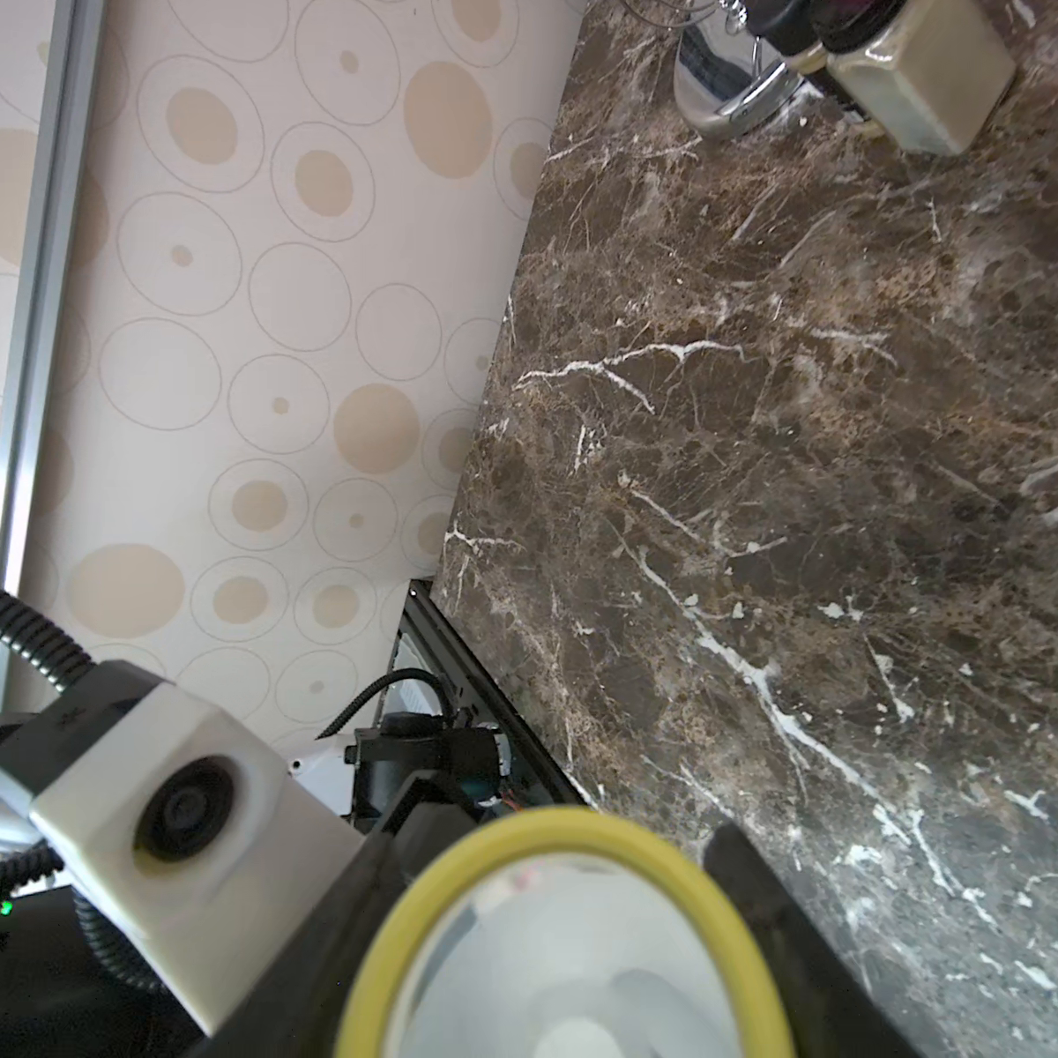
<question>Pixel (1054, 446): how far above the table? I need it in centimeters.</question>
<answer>It's 0.0 cm up.</answer>
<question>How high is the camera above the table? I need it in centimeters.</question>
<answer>It's 31.9 cm up.</answer>
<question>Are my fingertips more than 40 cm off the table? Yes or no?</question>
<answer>No.</answer>
